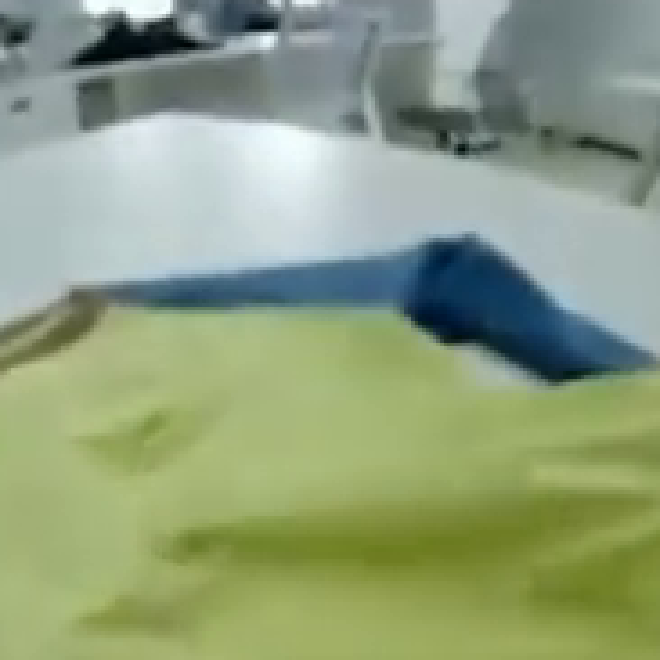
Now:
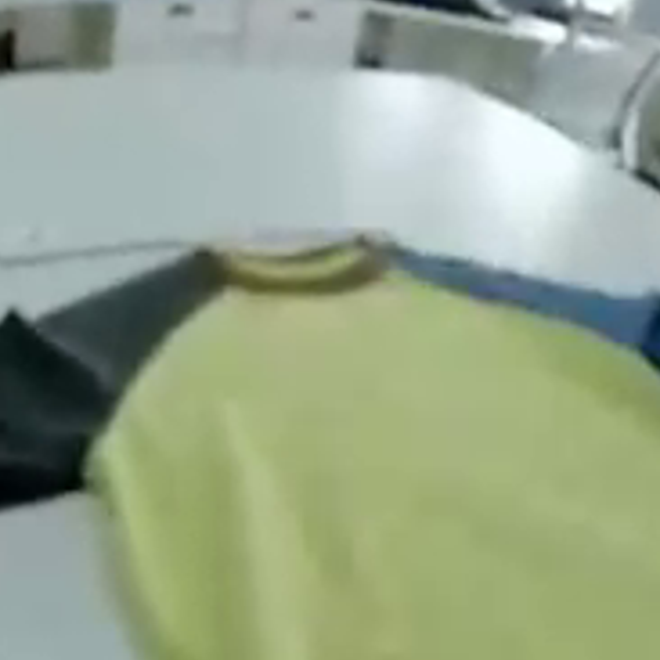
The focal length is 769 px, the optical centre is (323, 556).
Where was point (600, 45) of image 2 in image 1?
[315, 36]
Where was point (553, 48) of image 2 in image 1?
[270, 54]
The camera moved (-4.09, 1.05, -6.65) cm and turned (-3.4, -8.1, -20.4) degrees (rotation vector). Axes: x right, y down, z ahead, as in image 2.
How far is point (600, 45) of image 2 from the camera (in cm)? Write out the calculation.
Match in image 1: (315, 36)
Lens distortion: too large to triangulate
Depth ≈ 200.6 cm
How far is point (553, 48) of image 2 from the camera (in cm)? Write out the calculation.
Match in image 1: (270, 54)
Lens distortion: too large to triangulate
Depth ≈ 201.1 cm
